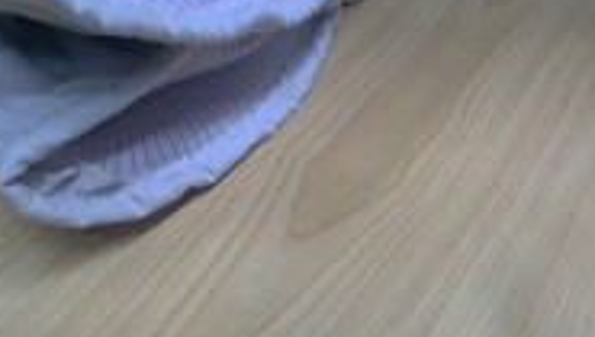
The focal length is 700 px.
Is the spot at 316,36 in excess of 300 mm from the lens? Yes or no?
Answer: no
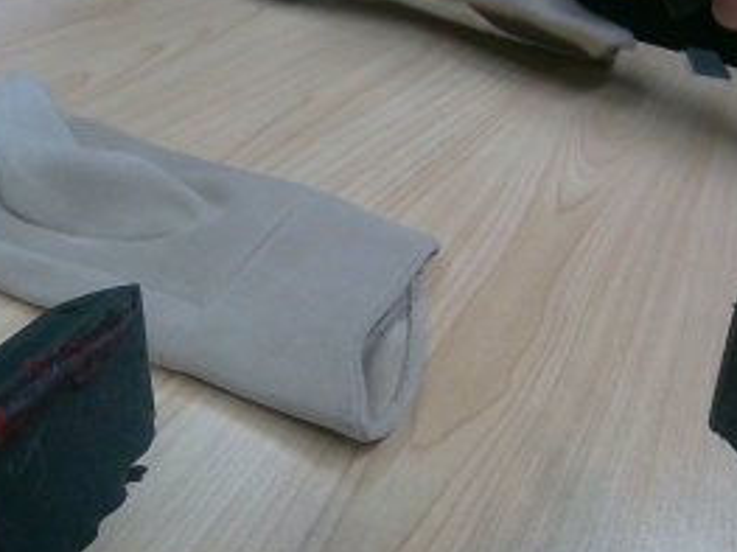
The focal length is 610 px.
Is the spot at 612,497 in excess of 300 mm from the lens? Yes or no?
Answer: no
